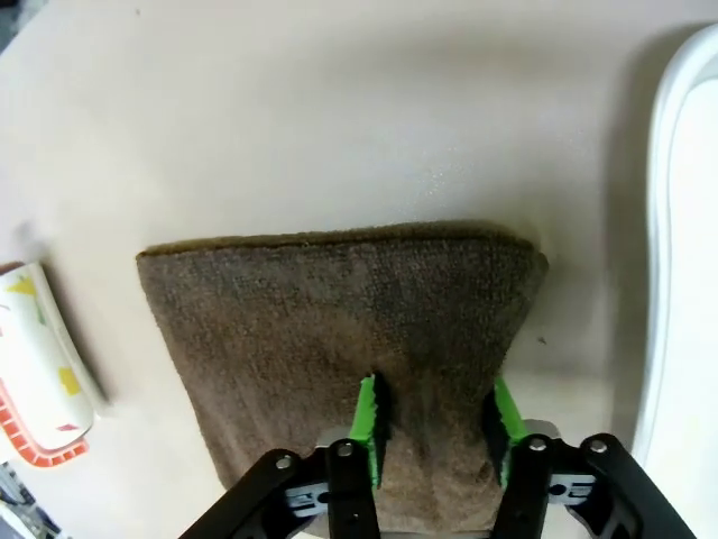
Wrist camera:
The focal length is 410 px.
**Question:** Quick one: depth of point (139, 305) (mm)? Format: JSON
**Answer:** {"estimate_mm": 181}

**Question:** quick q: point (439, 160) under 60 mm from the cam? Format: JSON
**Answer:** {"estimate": false}

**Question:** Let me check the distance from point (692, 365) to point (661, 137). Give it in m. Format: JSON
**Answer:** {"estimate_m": 0.089}

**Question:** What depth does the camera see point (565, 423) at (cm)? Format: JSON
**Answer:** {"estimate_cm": 14.2}

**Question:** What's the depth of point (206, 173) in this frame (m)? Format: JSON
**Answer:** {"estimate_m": 0.144}

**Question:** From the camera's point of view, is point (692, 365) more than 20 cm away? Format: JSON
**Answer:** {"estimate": false}

